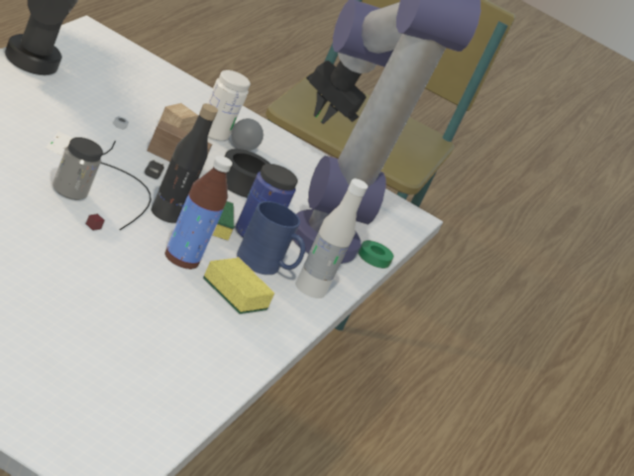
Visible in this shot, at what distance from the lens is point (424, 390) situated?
15.247 feet

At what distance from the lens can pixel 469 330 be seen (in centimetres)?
502.0

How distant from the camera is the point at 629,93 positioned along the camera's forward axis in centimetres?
729.0

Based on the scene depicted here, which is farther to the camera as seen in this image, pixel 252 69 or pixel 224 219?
pixel 252 69

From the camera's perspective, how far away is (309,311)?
3.23 metres

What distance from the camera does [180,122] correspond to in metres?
3.58

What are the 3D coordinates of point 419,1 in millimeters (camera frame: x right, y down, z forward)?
(178, -410, 3144)

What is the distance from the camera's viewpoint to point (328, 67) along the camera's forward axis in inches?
142.10

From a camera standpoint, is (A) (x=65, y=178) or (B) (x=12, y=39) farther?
(B) (x=12, y=39)

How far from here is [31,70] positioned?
359.8 cm

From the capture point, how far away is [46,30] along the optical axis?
141.03 inches

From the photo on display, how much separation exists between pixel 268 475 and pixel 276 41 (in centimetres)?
252.9

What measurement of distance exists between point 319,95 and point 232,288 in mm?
644

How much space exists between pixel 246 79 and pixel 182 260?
604mm

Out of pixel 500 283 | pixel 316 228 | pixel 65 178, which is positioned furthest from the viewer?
pixel 500 283

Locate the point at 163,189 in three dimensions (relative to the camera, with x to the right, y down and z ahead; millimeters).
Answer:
(-277, -87, 3285)

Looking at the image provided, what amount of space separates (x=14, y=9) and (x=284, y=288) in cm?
265.2
